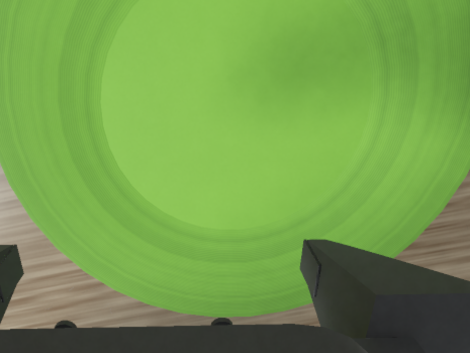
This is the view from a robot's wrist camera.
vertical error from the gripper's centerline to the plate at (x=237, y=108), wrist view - 1.4 in up
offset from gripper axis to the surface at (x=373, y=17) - 4.2 in right / 3.2 in up
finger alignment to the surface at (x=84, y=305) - 2.7 in left / 4.4 in down
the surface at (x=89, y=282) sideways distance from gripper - 2.4 in left
